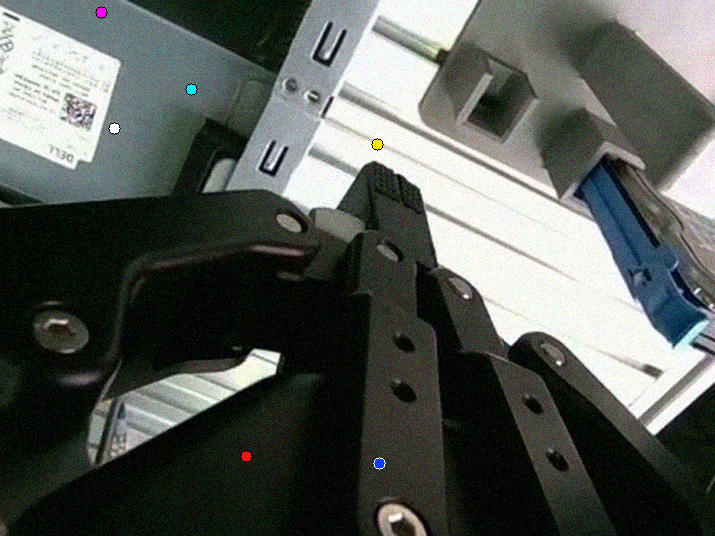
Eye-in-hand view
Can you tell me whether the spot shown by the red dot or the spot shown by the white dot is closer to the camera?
the spot shown by the red dot
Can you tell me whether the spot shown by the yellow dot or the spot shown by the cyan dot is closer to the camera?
the spot shown by the cyan dot
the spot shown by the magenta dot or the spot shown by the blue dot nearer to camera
the spot shown by the blue dot
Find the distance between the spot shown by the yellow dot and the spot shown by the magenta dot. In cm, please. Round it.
21 centimeters
